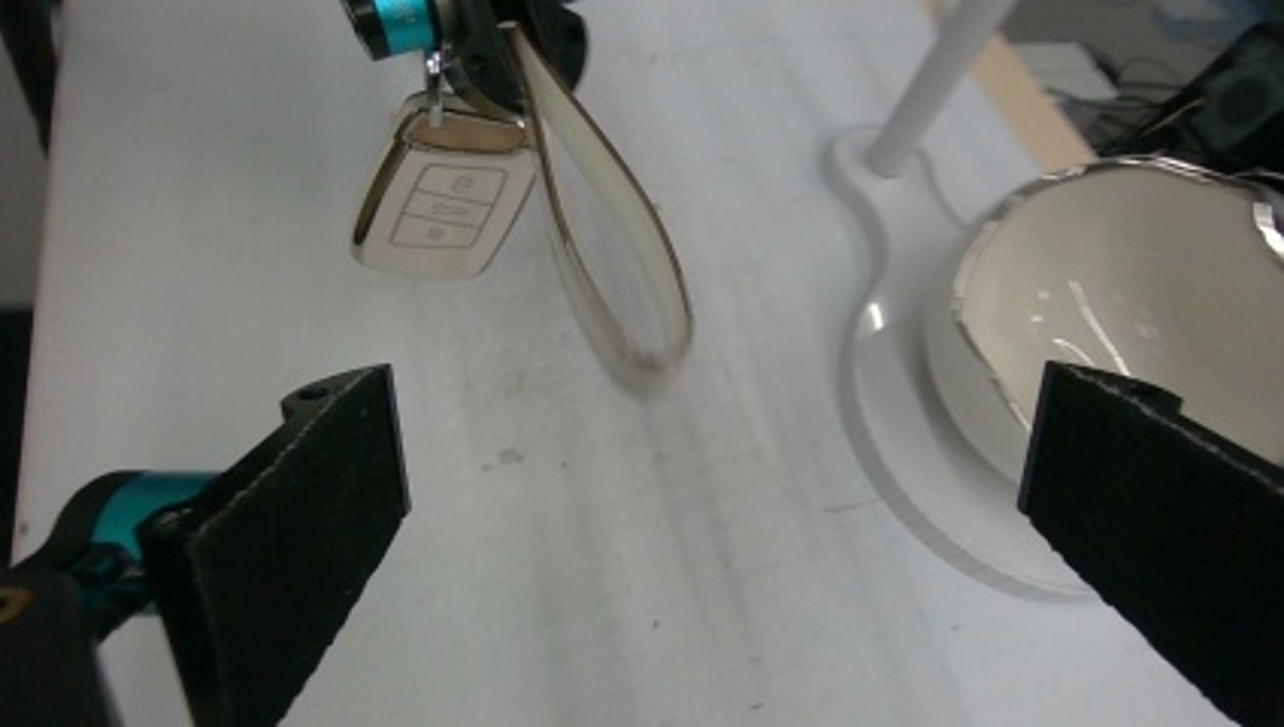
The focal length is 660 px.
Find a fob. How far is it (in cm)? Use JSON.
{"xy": [455, 171], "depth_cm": 18.0}
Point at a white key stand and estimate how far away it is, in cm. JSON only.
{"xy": [946, 492], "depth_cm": 26.8}
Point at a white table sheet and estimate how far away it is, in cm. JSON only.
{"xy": [658, 567], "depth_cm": 24.8}
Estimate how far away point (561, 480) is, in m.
0.257
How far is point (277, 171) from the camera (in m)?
0.302
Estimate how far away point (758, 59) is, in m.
0.399
